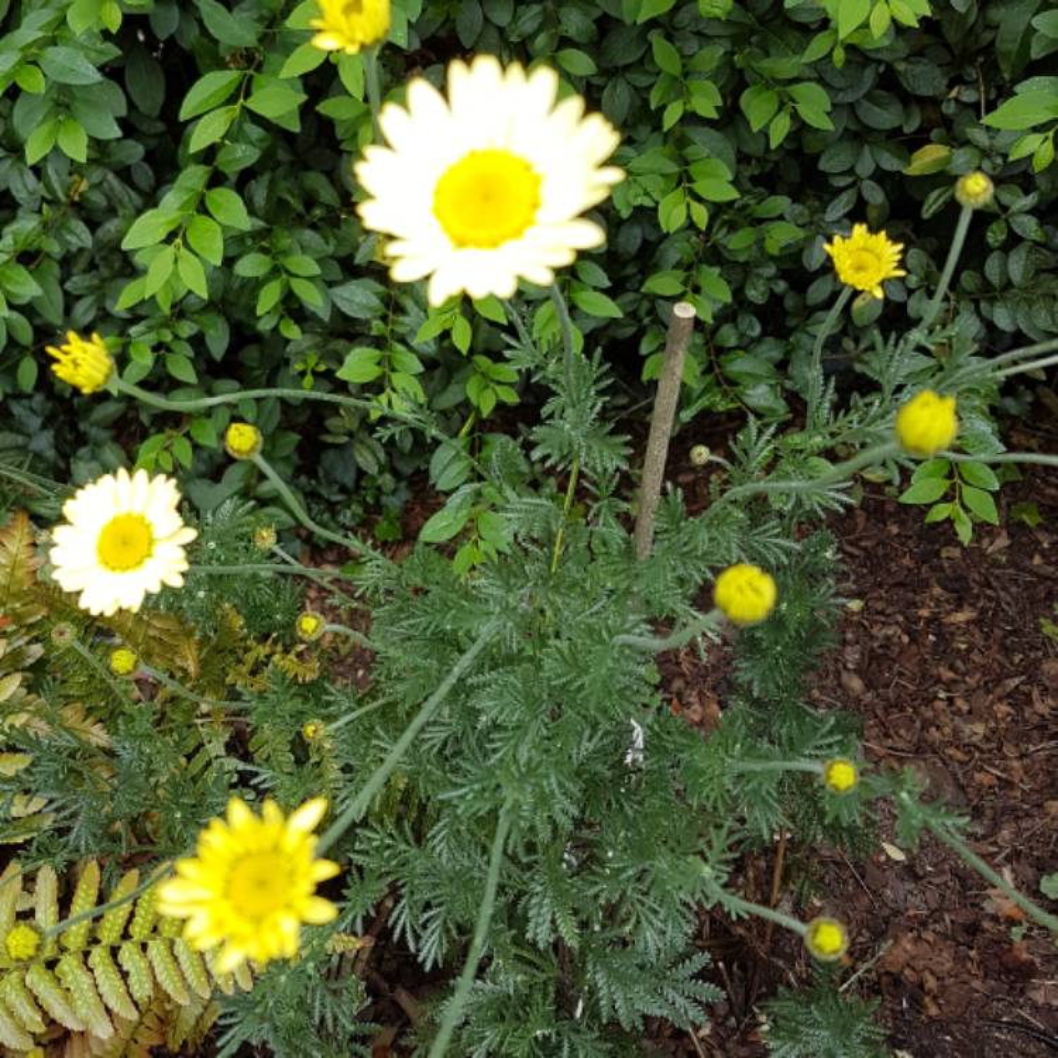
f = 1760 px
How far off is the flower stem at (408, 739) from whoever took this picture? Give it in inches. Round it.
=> roughly 23 in
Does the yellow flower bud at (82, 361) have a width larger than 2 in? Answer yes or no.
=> no
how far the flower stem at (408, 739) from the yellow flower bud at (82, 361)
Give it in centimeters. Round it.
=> roughly 18 cm
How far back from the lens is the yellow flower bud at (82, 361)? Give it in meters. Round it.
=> roughly 0.63 m
